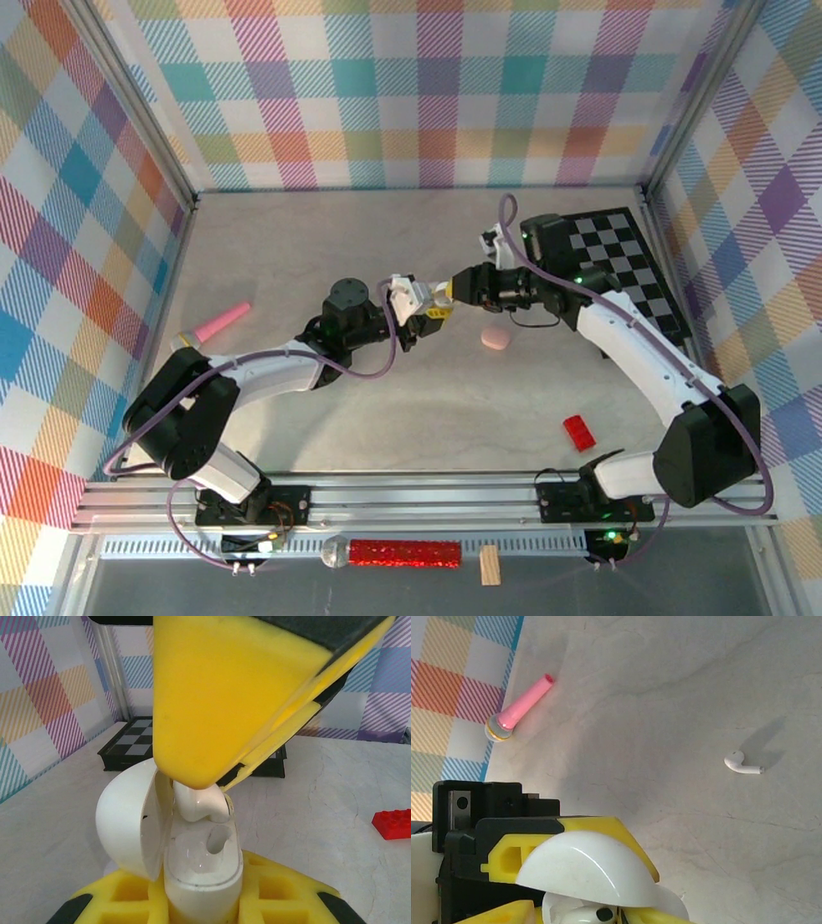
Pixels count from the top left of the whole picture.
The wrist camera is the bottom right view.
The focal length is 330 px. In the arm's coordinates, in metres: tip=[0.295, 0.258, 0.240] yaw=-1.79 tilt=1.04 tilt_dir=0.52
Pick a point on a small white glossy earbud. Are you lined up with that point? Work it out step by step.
Small white glossy earbud: pixel (736, 761)
Spot straight below the gripper: (578, 918)
Error right in the picture ≈ -0.040 m (measured parallel to the ground, though from here the point appears right of the landing spot)
Error up in the picture ≈ 0.105 m
Picture right, in the arm's axes = (cos(yaw), sin(yaw)) = (cos(-1.79), sin(-1.79)) = (-0.217, -0.976)
Picture up, in the arm's axes = (-sin(yaw), cos(yaw)) = (0.976, -0.217)
Move = error right × picture right + error up × picture up = -0.040 × (-0.217, -0.976) + 0.105 × (0.976, -0.217) = (0.111, 0.016) m
Goal = tip + move = (0.295, 0.258) + (0.111, 0.016) = (0.406, 0.274) m
Length of the move = √(0.111² + 0.016²) = 0.112 m
Lined up (within 0.02 m)? 0.112 ≥ 0.02, so no
